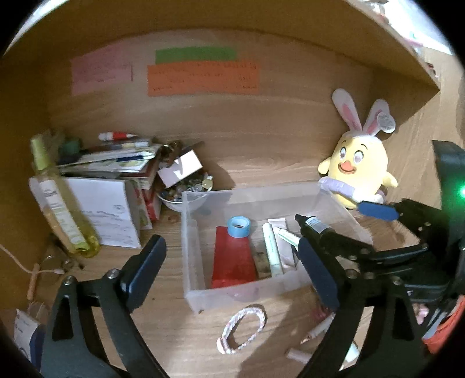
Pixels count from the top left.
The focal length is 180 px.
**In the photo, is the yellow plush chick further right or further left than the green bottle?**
right

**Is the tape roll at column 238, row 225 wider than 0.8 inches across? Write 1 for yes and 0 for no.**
1

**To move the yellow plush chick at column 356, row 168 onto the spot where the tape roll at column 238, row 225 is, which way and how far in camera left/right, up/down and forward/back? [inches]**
9.7 left, 4.1 down, 0.0 back

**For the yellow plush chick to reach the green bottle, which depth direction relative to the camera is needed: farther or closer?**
closer

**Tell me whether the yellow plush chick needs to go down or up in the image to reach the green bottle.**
down

